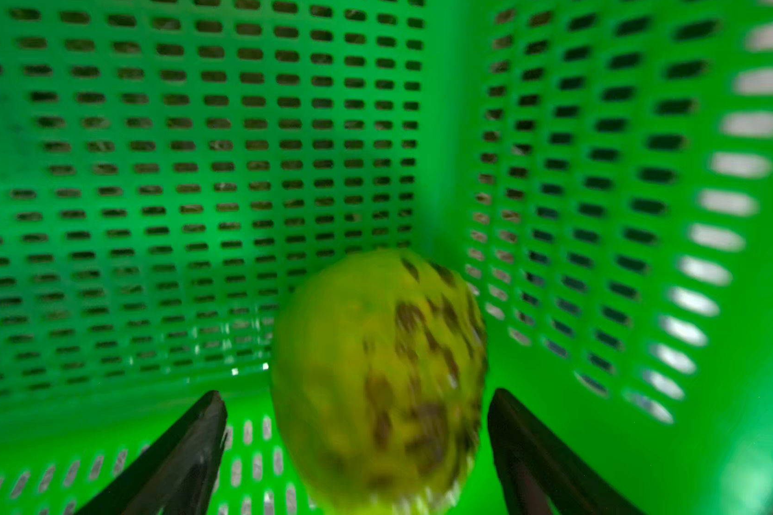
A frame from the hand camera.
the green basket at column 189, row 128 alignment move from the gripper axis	left 2 in, up 3 in
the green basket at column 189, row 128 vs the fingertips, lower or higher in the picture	higher
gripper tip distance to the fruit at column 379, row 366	1 in
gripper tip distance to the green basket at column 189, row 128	4 in
